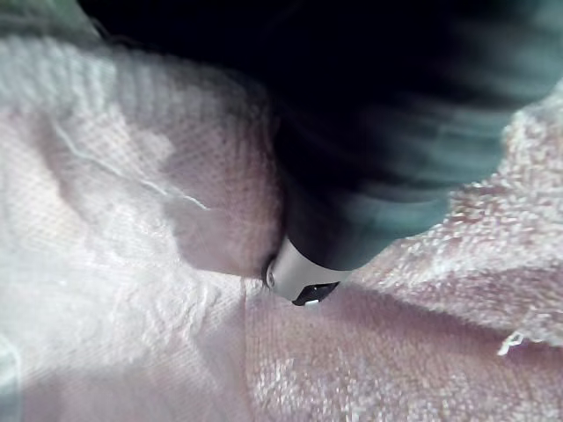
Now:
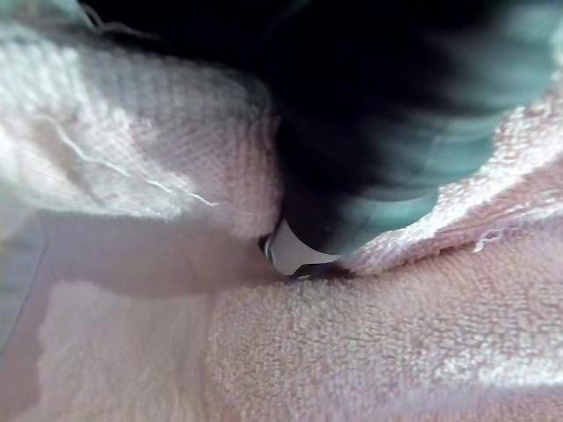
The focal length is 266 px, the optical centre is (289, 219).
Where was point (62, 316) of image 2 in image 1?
out of view
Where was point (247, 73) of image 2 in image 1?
on the gripper
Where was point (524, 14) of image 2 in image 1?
moved
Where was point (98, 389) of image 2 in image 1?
out of view
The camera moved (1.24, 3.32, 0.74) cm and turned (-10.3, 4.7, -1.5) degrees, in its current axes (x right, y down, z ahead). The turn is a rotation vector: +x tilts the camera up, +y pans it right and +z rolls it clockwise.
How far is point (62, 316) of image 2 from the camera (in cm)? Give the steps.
Same point in image 1: out of view, so can't triangulate
Depth ~ 14.2 cm
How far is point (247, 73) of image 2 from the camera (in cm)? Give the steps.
Same point in image 1: it moves with the camera, so can't triangulate
Depth ~ 7.1 cm
